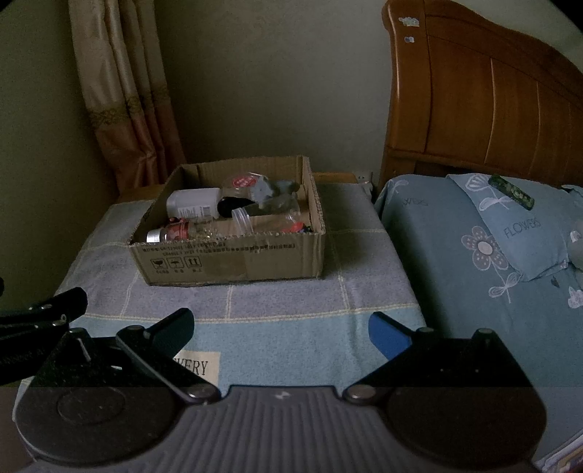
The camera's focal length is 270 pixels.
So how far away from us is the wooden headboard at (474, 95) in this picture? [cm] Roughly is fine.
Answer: It's about 59 cm away.
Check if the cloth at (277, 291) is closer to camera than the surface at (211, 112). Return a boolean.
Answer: true
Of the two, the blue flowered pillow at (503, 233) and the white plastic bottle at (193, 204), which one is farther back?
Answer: It's the blue flowered pillow.
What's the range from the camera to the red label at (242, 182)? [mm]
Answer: Depth: 451 mm.
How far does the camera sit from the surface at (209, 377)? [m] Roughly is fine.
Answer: It's roughly 0.26 m from the lens.
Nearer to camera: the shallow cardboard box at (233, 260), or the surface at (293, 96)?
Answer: The nearer one is the shallow cardboard box at (233, 260).
